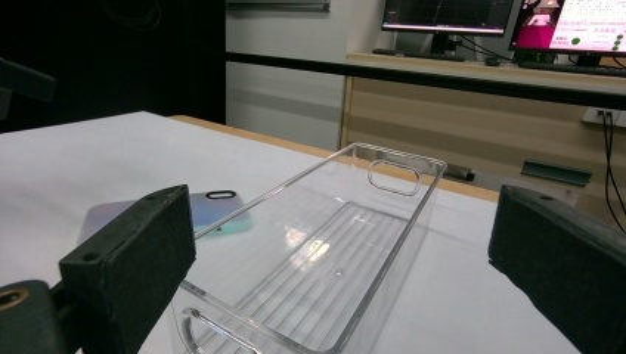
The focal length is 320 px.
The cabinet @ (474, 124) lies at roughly 1.29 m from the camera.
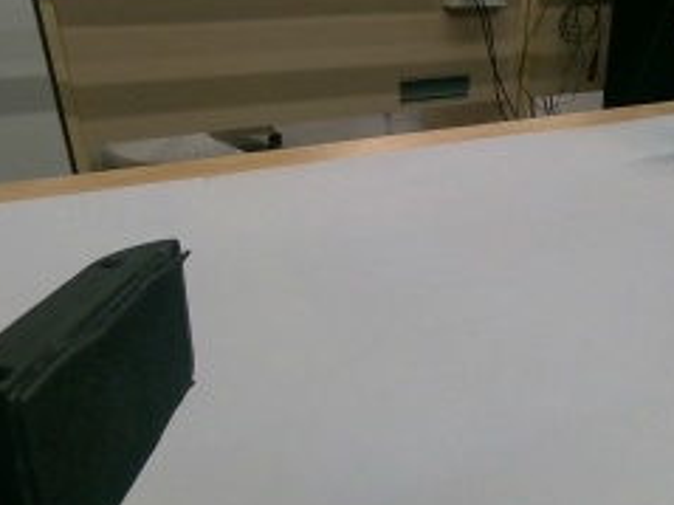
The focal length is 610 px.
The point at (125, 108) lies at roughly 1.39 m from the camera.
